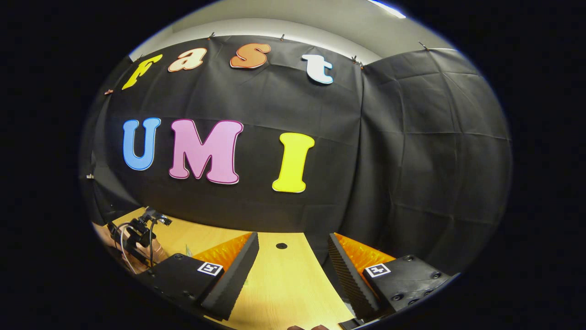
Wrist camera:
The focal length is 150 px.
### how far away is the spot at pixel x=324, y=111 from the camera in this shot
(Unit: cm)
66.5

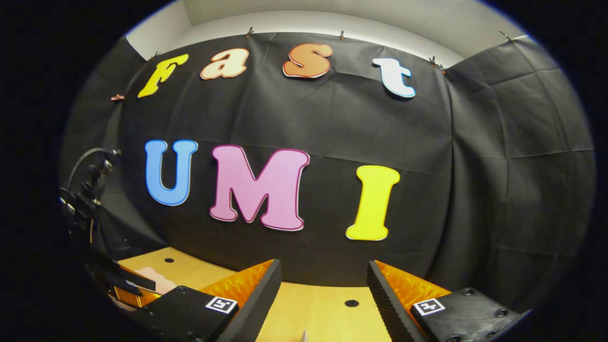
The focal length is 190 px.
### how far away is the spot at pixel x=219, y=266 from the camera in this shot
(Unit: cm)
70.1

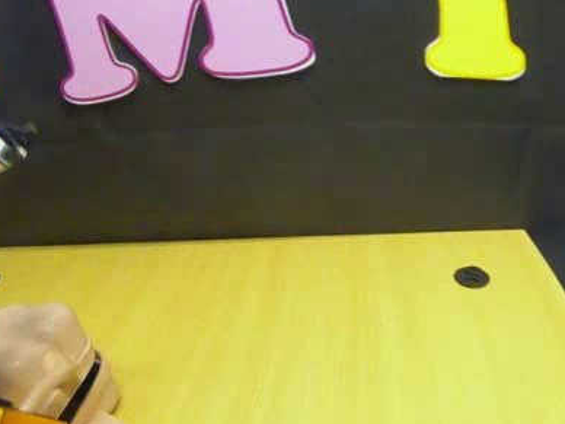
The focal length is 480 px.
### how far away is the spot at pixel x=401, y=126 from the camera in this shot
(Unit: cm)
67.4

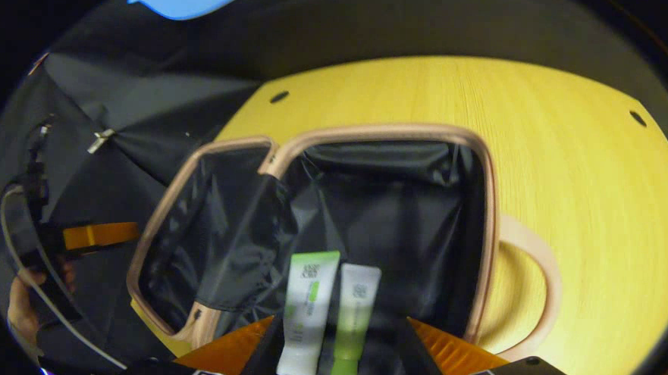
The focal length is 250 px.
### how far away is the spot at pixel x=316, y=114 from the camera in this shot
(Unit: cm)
47.2

